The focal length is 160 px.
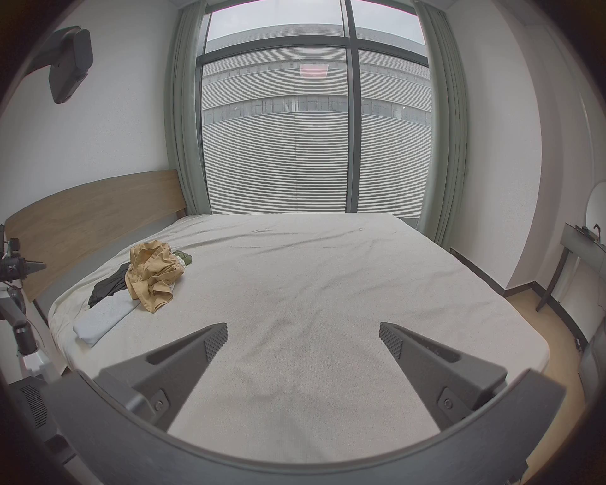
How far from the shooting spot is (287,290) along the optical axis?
0.50m

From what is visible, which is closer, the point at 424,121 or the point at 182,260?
the point at 182,260

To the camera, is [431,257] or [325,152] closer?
[431,257]

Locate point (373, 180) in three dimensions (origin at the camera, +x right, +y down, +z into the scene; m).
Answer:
(0.645, -0.564, 1.349)

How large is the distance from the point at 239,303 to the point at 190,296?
0.19 m

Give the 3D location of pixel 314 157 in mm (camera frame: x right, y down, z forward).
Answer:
(107, -773, 1367)

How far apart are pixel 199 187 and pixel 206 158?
309 mm

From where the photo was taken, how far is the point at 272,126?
1.25m

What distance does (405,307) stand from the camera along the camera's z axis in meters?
0.40

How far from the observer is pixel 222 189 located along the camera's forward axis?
4.800ft

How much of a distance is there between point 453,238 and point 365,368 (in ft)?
5.64

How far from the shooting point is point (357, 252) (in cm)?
71.5

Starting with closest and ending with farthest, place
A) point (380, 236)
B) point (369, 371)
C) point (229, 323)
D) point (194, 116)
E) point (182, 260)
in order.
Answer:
point (369, 371) < point (229, 323) < point (182, 260) < point (380, 236) < point (194, 116)

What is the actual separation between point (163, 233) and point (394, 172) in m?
1.98

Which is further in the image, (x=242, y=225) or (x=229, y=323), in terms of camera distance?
(x=242, y=225)

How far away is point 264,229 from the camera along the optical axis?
40.00 inches

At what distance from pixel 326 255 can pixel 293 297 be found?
28.0 centimetres

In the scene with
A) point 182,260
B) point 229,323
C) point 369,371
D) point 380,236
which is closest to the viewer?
point 369,371

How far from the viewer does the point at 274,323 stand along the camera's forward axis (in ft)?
1.25

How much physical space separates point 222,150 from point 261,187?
1.778 feet

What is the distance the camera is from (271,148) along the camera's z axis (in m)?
1.34

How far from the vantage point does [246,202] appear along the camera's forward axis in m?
1.51

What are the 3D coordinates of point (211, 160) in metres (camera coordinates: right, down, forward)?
(-0.875, -0.798, 1.357)
